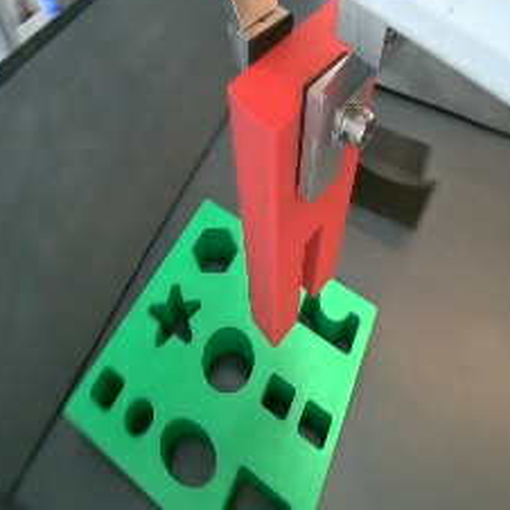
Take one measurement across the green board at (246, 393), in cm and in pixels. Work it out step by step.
Real span ≈ 23.0 cm
Opposite edges: (126, 315), (333, 449)
Span in the image = sqrt((333 - 126)^2 + (449 - 315)^2) = 247 px
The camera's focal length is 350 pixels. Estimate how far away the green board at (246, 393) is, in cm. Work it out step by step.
Depth = focal length * real span / span in the image = 350 * 23.0 / 247 = 32.6 cm
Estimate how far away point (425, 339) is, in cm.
42.8
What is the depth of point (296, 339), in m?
0.37
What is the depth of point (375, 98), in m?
0.65
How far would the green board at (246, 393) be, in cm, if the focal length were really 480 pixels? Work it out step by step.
Depth = focal length * real span / span in the image = 480 * 23.0 / 247 = 44.7 cm
